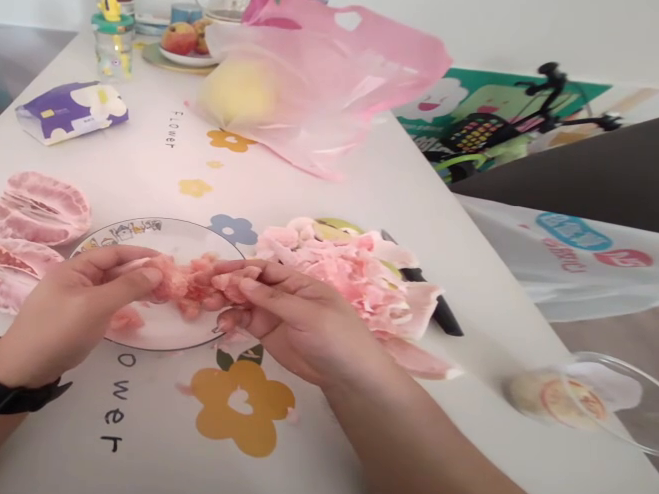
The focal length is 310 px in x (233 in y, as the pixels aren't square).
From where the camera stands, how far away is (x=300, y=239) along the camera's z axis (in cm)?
40.1

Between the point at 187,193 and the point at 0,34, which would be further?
the point at 0,34

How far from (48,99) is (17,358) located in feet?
1.70

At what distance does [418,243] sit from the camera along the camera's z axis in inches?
21.77

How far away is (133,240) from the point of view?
12.85 inches

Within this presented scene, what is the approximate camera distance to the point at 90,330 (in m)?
0.15

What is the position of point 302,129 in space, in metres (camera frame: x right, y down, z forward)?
(-0.035, -0.229, 0.501)

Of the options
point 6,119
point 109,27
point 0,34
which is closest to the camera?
point 6,119

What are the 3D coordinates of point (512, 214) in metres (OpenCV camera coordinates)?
(0.337, -0.090, 0.928)

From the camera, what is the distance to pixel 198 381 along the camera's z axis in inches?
10.98

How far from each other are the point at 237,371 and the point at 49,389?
0.18m

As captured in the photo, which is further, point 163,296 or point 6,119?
point 6,119

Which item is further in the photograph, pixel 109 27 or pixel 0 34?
pixel 0 34

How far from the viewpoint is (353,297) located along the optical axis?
1.161 feet

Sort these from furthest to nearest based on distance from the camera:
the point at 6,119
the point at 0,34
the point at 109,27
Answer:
the point at 0,34 → the point at 109,27 → the point at 6,119

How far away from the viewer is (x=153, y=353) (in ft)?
0.89

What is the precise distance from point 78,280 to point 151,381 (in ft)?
0.56

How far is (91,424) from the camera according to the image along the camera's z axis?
0.21 meters

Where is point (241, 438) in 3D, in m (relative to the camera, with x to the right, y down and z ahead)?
(-0.067, 0.219, 0.270)

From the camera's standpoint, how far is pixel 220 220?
0.42 m

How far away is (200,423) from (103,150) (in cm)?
51.5

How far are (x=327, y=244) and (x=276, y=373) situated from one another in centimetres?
18.8

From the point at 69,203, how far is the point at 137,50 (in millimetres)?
783
